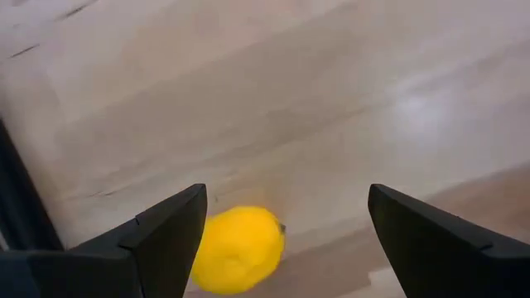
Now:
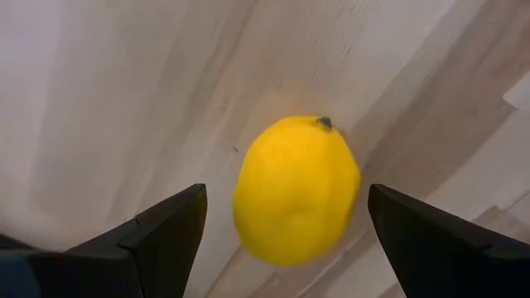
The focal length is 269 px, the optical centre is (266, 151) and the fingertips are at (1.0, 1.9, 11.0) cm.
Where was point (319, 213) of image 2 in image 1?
[248, 266]
